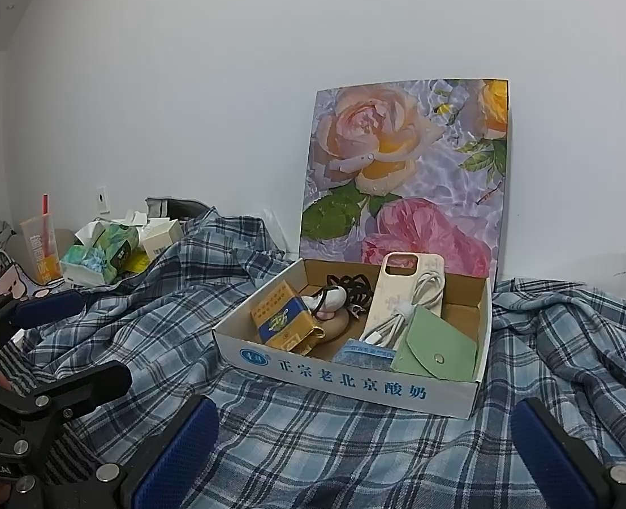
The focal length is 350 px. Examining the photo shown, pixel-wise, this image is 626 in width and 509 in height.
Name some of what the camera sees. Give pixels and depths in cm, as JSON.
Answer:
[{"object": "plaid shirt", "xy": [341, 463], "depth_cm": 20.2}, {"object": "box", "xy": [363, 380], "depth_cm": 24.9}]

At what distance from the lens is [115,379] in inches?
5.45

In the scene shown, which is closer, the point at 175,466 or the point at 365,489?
the point at 175,466

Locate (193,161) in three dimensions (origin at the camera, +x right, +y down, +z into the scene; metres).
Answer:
(-0.278, -0.216, 0.750)

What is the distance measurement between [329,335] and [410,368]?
0.374ft

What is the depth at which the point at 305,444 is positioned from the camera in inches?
8.75

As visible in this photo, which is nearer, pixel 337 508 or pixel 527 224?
pixel 337 508

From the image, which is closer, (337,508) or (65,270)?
(337,508)

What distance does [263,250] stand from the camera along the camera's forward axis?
22.23 inches

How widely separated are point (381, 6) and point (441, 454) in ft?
1.99

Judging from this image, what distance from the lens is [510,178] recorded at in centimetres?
44.4

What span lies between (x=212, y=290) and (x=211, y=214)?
0.781 feet

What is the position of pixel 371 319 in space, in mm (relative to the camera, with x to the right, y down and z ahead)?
(57, 64, 338)

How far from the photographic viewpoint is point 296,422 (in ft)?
0.81

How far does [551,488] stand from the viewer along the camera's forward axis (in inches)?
2.29

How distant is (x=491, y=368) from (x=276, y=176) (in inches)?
20.08

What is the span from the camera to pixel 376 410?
9.80 inches

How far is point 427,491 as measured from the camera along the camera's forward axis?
165mm
